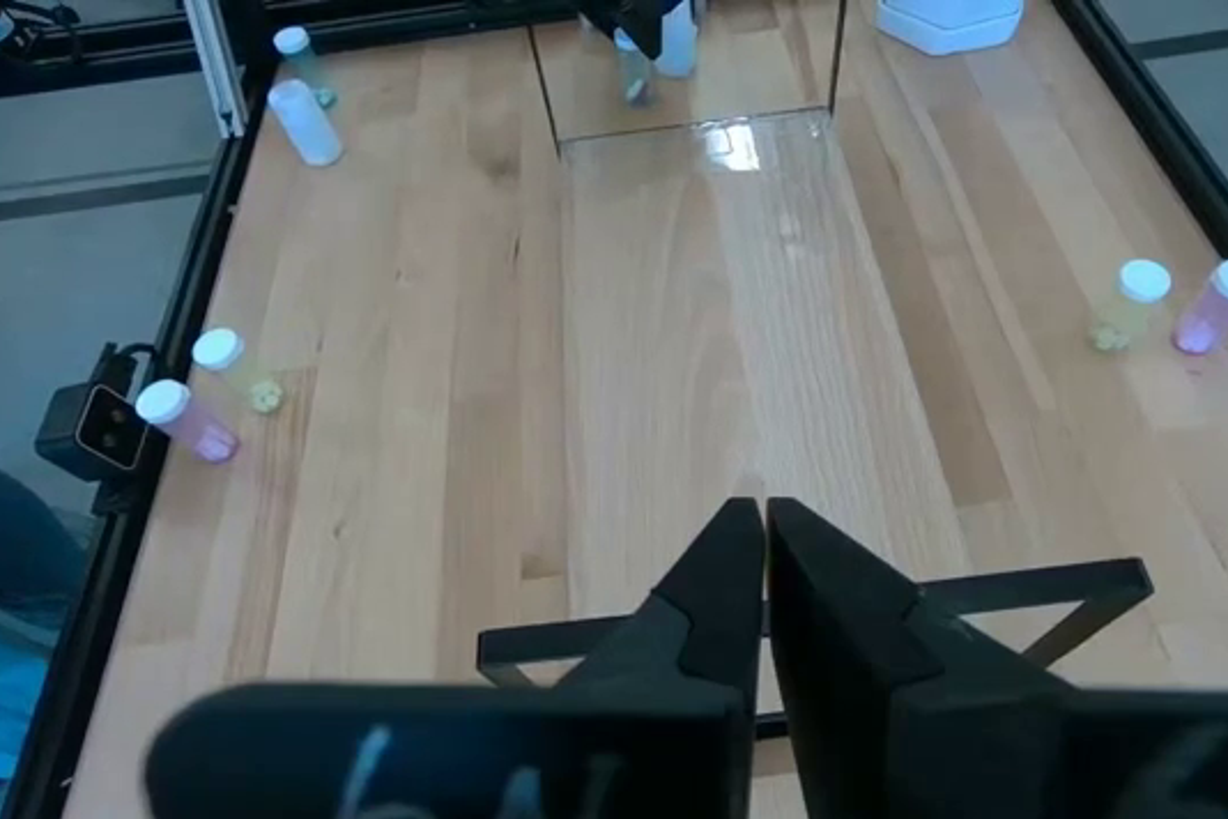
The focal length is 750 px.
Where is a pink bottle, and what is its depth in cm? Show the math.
Location: (169, 410)
Endpoints: (146, 389), (234, 451)
Apparent span = √((234 - 146)² + (451 - 389)²) = 108 px
Real span ≈ 6.3 cm
Distance from the camera = focal length · real span / apparent span = 750 · 6.3 / 108 = 43.8 cm
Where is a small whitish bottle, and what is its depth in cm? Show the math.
Location: (1125, 314)
Endpoints: (1104, 350), (1154, 262)
Apparent span = √((1154 - 1104)² + (350 - 262)²) = 101 px
Real span ≈ 6.3 cm
Distance from the camera = focal length · real span / apparent span = 750 · 6.3 / 101 = 46.8 cm
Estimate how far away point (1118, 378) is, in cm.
45.8
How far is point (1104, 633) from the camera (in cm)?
38.0
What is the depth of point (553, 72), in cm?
66.7
